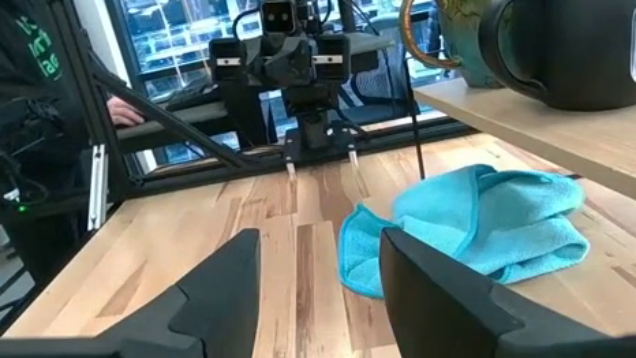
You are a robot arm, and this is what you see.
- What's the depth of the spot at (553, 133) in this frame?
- 0.29 m
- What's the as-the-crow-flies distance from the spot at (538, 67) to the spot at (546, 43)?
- 0.02 m
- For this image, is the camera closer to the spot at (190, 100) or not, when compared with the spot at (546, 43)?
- No
